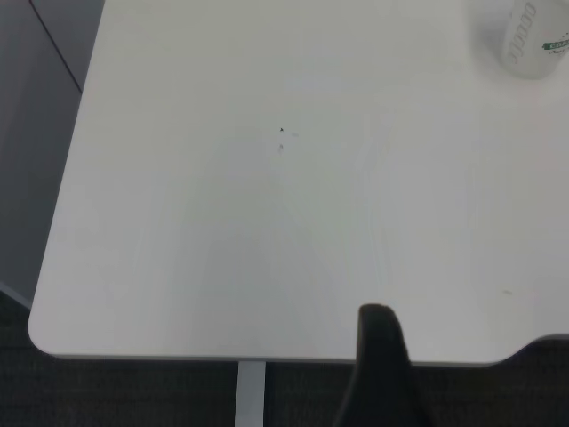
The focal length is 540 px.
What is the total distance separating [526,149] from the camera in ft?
1.762

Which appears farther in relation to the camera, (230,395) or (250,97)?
(230,395)

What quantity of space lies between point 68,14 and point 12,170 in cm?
30.6

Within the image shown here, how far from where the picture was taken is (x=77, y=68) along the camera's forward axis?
1.042 meters

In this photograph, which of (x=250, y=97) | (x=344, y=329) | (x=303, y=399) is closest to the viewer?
(x=344, y=329)

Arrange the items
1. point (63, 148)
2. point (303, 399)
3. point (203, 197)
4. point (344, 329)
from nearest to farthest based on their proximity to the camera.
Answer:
1. point (344, 329)
2. point (203, 197)
3. point (63, 148)
4. point (303, 399)

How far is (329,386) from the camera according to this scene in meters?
1.249

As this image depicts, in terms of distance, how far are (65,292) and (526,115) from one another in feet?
1.556

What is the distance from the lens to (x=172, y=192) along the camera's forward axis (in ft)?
1.727

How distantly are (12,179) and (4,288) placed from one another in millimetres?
183

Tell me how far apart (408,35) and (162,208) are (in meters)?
0.331

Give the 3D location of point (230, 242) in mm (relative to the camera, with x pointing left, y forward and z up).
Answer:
(55, 501, -21)

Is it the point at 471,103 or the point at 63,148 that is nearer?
the point at 471,103

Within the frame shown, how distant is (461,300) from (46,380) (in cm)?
110.8

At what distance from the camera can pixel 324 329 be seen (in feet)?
1.519

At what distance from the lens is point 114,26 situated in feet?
2.051

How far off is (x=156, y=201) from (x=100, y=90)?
0.506 feet

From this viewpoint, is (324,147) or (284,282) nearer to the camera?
(284,282)

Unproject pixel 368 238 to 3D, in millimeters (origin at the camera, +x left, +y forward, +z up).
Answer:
(-72, 499, -17)

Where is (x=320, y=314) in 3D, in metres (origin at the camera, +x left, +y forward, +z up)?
(-0.026, 0.469, -0.081)

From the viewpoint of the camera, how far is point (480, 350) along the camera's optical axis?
452 mm

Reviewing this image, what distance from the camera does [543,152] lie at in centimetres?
53.5

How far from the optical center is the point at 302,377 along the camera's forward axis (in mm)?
1258
